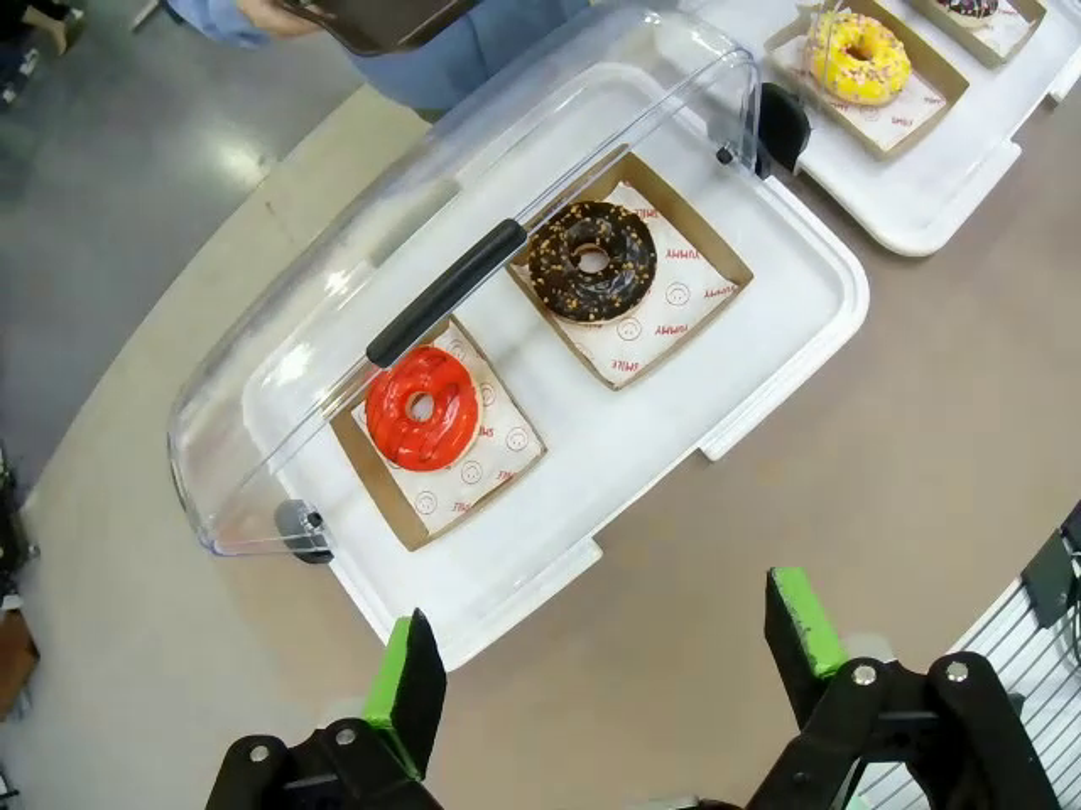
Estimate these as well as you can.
(1) Suppose the image were accidentally flipped horizontally. Would the red donut at [423, 405] then show up to the left or right of the chocolate donut at [610, 232]?
Solution: right
(2) With pixel rows counted downward from the top edge, which has the smaller row number, the chocolate donut at [610, 232] or the red donut at [423, 405]?
Solution: the chocolate donut
(3) With pixel x growing to the right, is the x of the red donut at [423, 405] minus the x of the chocolate donut at [610, 232] positive or negative?
Solution: negative
